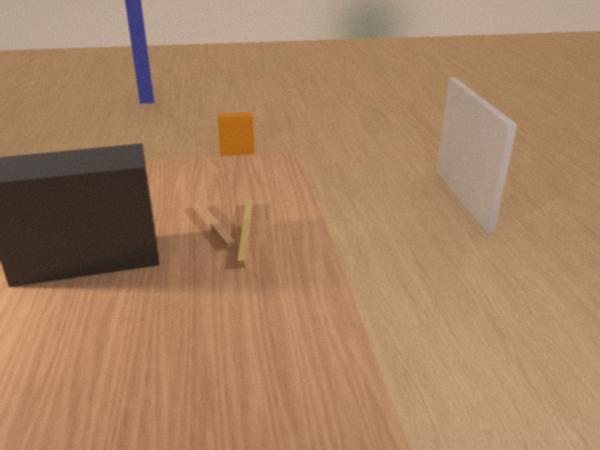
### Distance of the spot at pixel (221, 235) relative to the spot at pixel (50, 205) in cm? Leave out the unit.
25.6

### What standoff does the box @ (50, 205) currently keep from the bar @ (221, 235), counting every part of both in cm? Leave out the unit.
8.4

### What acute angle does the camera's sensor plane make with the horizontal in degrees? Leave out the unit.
59

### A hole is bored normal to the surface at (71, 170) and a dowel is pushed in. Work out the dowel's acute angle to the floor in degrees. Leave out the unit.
89

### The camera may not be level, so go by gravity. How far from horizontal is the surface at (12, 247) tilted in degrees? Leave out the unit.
90

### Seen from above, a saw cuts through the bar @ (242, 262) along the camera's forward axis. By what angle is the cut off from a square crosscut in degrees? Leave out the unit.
89

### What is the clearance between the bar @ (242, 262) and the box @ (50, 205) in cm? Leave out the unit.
11.7

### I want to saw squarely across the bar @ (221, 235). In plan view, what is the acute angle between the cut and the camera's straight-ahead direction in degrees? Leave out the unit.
60

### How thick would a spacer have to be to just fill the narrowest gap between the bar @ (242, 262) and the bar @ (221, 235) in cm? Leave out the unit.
0.9

